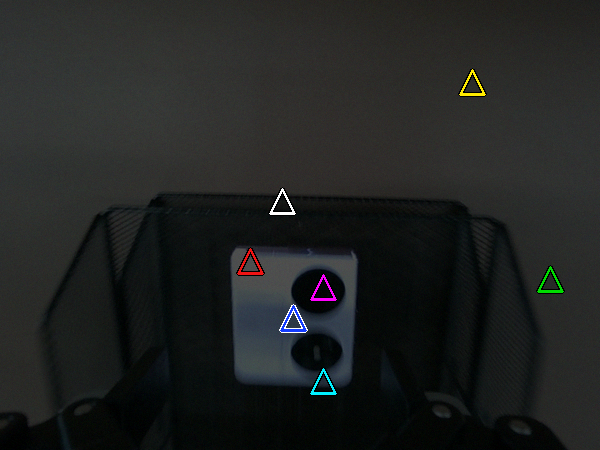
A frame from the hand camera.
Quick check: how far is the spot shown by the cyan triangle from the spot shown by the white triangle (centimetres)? About 13.6 centimeters
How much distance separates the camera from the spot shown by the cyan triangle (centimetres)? About 22.7 centimeters
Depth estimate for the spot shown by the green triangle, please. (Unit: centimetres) About 29.6 centimeters
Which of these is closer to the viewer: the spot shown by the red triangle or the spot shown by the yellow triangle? The spot shown by the red triangle
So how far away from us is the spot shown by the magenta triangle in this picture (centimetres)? About 21.5 centimeters
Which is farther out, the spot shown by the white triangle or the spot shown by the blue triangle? The spot shown by the white triangle
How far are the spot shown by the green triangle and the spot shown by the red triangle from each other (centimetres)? About 25.0 centimeters
